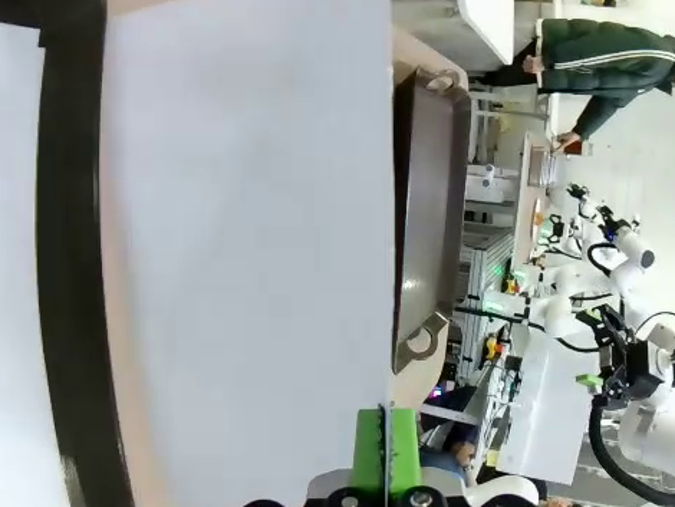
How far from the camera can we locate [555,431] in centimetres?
229.4

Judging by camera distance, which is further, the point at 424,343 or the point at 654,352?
the point at 424,343

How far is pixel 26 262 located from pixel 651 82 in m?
2.555

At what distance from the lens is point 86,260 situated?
229 mm

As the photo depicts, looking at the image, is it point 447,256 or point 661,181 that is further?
point 661,181

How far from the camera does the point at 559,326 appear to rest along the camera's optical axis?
7.415 ft

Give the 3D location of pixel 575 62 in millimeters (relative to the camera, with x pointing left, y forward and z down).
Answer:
(-1090, 2134, -912)

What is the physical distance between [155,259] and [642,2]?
3988 mm

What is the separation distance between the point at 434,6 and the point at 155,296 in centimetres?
120.5

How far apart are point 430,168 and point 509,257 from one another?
203.8cm

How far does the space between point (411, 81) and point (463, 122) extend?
262mm

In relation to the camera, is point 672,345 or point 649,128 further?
point 649,128

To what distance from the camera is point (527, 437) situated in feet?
7.583

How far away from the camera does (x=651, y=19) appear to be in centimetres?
294.9

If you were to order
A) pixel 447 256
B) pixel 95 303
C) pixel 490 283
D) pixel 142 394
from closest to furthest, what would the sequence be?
pixel 95 303, pixel 142 394, pixel 447 256, pixel 490 283

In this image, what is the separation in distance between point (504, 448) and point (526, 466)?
0.478ft

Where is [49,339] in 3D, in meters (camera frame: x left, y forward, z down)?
(0.145, 0.230, 0.040)

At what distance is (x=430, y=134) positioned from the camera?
0.726 m

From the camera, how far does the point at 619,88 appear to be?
2.135 meters

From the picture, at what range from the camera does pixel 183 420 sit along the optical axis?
30.6 cm

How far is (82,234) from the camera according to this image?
8.92 inches

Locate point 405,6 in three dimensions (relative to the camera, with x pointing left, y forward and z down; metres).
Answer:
(-0.174, 1.278, -0.666)

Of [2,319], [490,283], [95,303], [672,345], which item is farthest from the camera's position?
[490,283]
